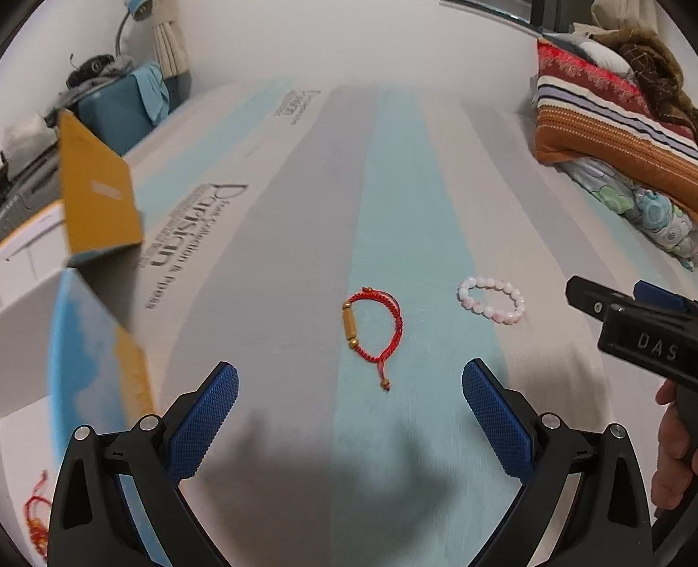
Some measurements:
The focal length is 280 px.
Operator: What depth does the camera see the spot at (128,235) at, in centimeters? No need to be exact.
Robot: around 26 centimeters
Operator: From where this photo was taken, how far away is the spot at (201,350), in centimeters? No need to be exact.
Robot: around 22 centimeters
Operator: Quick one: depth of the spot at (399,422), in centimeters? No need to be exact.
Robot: around 19 centimeters
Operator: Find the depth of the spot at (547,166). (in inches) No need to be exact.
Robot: around 24 inches
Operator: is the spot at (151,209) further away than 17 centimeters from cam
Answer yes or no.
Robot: yes
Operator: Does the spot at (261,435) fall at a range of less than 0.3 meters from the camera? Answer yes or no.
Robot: yes
